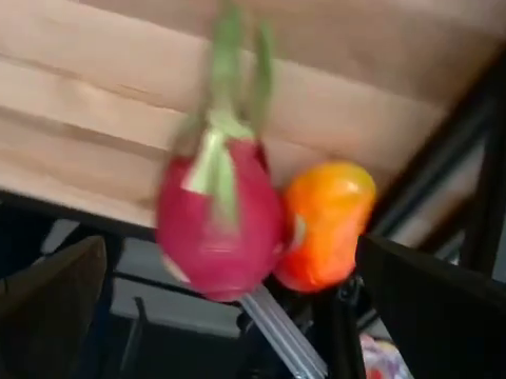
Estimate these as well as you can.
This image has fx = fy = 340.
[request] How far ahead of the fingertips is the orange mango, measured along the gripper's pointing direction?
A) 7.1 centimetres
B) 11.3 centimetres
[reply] B)
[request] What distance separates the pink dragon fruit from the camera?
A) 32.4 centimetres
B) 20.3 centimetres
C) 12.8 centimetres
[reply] B)
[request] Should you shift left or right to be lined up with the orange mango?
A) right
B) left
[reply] A)
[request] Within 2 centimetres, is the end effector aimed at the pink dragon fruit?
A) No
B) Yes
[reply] A)
